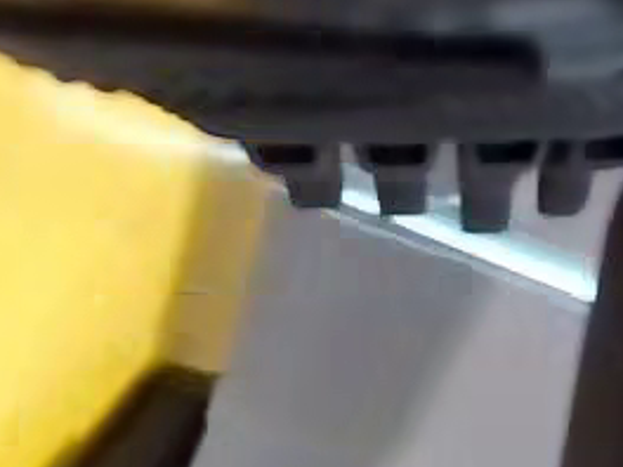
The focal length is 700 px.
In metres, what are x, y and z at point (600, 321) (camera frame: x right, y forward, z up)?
(0.027, 0.061, -0.008)

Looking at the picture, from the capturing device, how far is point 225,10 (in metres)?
0.055

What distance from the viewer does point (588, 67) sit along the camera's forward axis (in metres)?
0.054

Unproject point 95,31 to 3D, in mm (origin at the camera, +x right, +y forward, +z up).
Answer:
(-16, 59, 15)

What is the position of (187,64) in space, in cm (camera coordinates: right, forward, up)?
(-1.0, 6.3, 1.4)

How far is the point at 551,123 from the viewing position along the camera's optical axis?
0.223 ft

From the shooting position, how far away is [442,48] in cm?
5.5

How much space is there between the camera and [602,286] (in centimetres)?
6.2

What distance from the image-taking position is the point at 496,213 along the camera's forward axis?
11.8 cm

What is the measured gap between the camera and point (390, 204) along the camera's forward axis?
12.5cm

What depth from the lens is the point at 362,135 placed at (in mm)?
80

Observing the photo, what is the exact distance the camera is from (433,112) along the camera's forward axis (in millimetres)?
68
